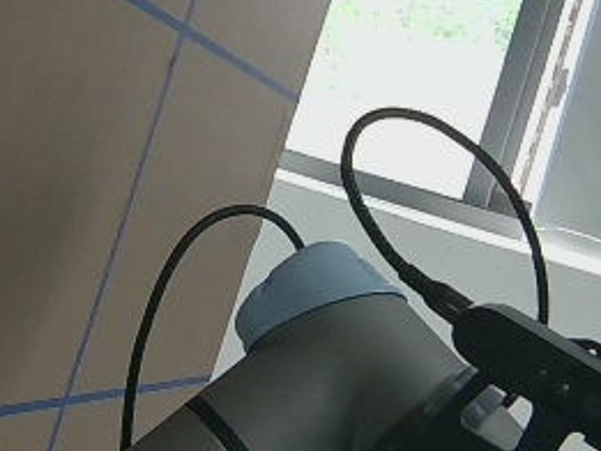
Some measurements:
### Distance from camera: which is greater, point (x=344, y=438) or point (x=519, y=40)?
In this photo, of point (x=344, y=438) and point (x=519, y=40), the more distant one is point (x=519, y=40).

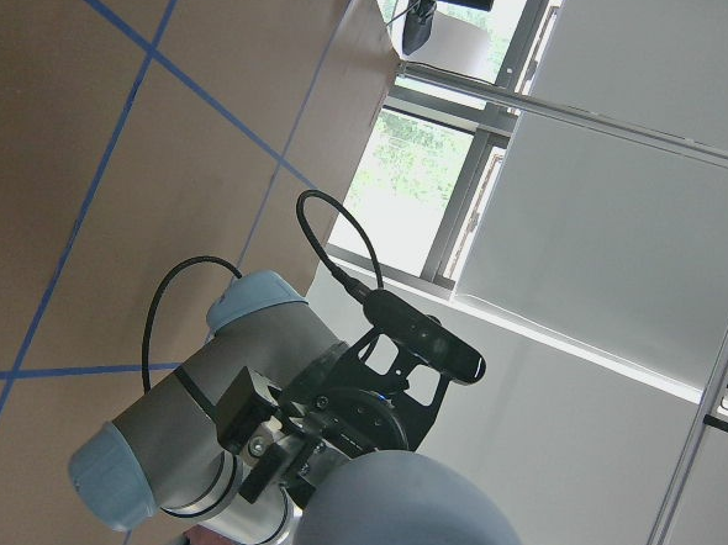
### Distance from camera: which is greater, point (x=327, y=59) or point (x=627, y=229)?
In this photo, of point (x=327, y=59) and point (x=627, y=229), the more distant one is point (x=627, y=229).

